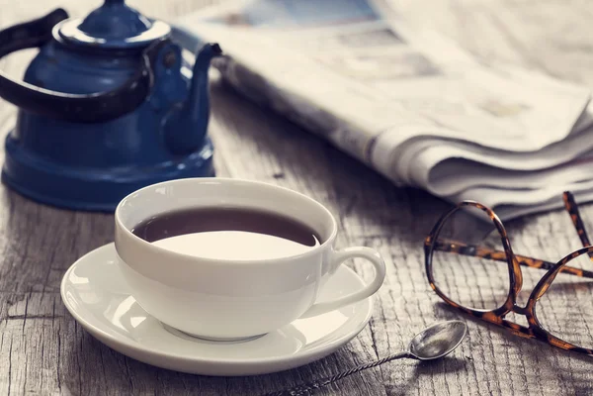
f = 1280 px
**Pick the larger object: the kettle spout seen at (194,107) or the dark tea liquid seen at (227,233). Answer in a sentence.**
Of the kettle spout seen at (194,107) and the dark tea liquid seen at (227,233), the one you would call bigger is the dark tea liquid.

**distance from camera to the dark tea liquid seen at (227,233)? Answer in a sentence.**
The z-distance from the camera to the dark tea liquid seen at (227,233) is 598 mm.

**distance from the spoon bowl seen at (438,340) to the white teacup seen at (231,280)? Answer in a sentence.**
The distance of the spoon bowl seen at (438,340) from the white teacup seen at (231,280) is about 116 mm.

